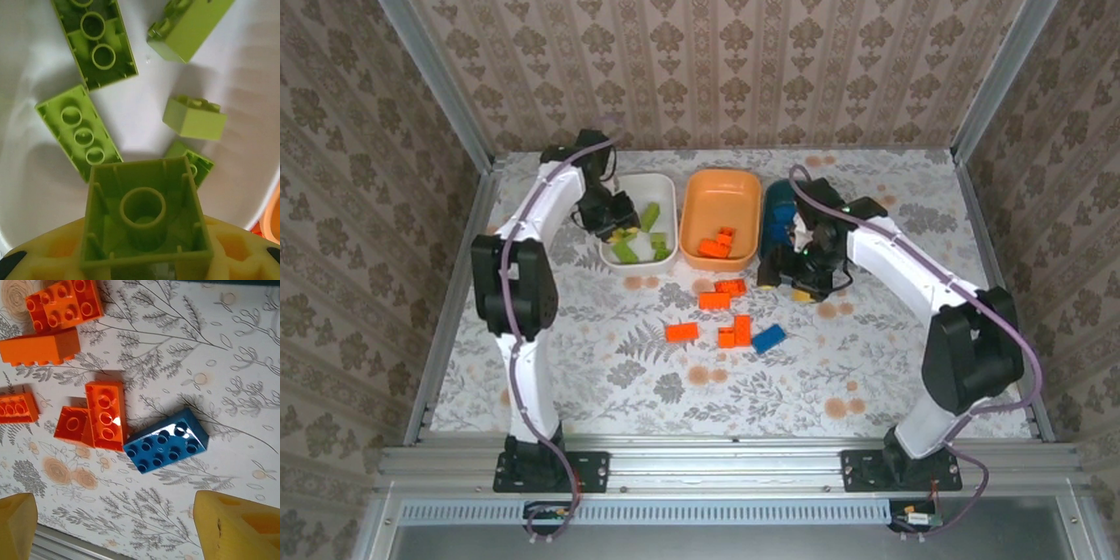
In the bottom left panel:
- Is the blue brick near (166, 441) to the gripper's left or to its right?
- Right
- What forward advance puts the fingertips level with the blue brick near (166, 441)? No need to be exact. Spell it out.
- Nine centimetres
